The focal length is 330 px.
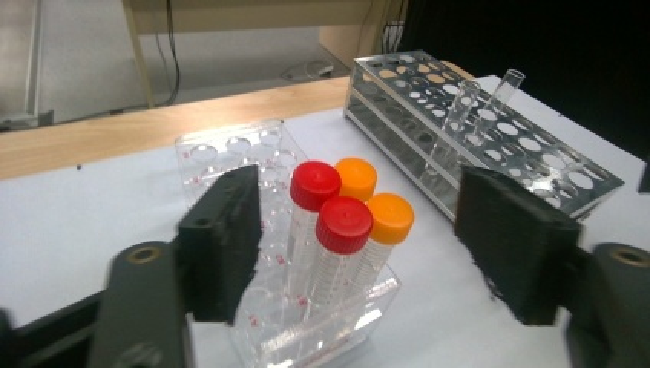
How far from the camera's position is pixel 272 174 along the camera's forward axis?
21.7 centimetres

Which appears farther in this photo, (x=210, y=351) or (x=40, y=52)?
(x=40, y=52)

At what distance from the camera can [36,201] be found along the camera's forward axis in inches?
10.23

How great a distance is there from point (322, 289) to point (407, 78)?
0.848 ft

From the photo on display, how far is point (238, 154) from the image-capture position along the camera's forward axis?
0.226 m

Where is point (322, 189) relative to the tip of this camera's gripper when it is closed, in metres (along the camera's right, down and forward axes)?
(-0.011, 0.000, 0.023)

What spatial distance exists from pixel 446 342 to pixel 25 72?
2146mm

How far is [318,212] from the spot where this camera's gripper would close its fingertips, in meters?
0.032

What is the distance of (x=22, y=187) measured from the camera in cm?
26.7

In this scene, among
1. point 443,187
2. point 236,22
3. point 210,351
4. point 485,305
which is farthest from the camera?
point 236,22

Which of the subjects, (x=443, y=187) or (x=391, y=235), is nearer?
(x=391, y=235)

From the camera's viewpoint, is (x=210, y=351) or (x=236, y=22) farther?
(x=236, y=22)

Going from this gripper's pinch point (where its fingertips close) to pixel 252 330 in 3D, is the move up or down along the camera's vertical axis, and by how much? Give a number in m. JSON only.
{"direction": "down", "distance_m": 0.062}

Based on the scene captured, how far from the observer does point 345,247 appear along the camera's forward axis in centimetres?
12.3

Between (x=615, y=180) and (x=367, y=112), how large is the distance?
0.225 meters

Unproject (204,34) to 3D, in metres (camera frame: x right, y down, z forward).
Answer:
(-0.792, -0.986, 2.182)

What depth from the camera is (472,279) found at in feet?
0.867

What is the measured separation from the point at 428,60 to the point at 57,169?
39.9 centimetres

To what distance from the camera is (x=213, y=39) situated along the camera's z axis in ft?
7.022

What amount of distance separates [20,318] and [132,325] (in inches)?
8.81

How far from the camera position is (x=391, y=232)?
0.442 feet

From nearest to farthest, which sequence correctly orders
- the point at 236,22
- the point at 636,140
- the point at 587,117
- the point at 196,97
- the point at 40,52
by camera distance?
the point at 636,140 → the point at 587,117 → the point at 236,22 → the point at 196,97 → the point at 40,52

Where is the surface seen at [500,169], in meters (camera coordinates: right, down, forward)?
(0.133, -0.011, 0.250)

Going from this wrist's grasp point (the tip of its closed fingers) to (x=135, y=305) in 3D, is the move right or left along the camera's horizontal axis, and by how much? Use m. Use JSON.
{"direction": "left", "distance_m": 0.041}

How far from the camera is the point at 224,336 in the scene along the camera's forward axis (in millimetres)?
209

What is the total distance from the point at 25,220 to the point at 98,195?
0.160 ft

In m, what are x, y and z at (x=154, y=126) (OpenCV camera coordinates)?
(-0.194, -0.066, 0.377)
